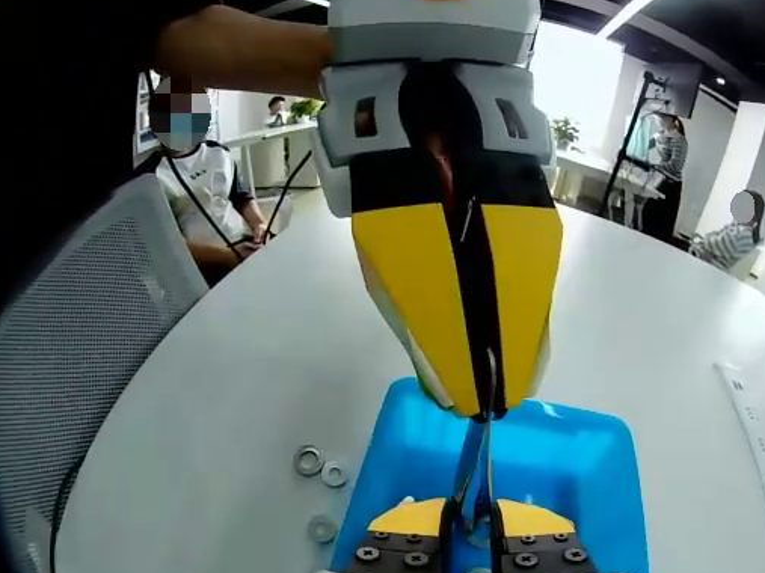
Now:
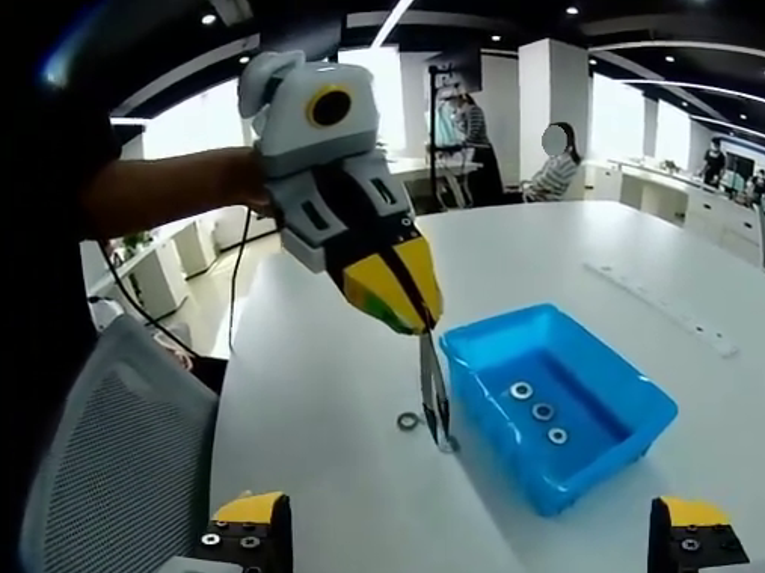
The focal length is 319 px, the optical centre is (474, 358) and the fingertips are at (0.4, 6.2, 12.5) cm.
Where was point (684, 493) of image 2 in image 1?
out of view
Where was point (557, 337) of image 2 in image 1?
[600, 471]
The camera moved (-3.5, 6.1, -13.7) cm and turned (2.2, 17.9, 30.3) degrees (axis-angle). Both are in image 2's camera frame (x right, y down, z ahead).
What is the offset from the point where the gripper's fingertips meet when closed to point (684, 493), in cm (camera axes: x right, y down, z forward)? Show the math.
In image 1: out of view, so can't triangulate
Depth ≈ 19.4 cm
Right of the camera ≈ 16.5 cm
Down from the camera ≈ 10.6 cm
Offset = (right, down, depth) - fingertips = (16.5, 10.6, 19.4) - (0.4, 6.2, 12.5) = (16.1, 4.4, 6.9) cm
Is that point where the fingertips would close? no
